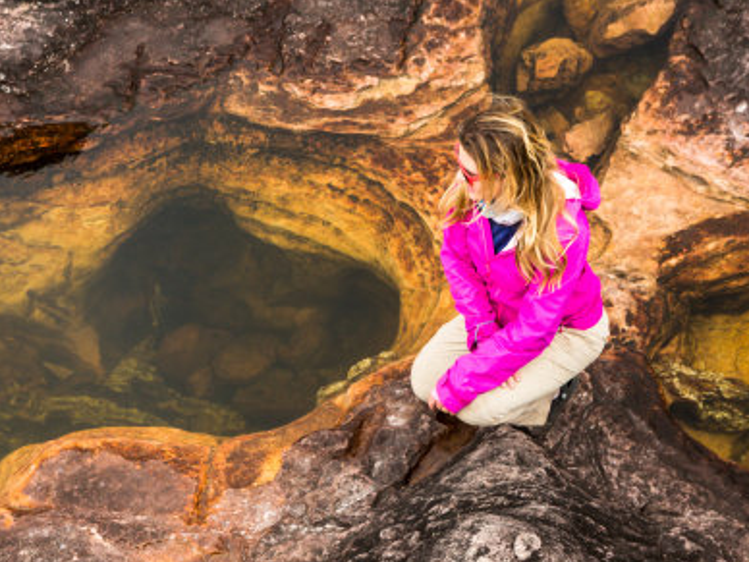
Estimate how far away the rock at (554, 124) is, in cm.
431.6
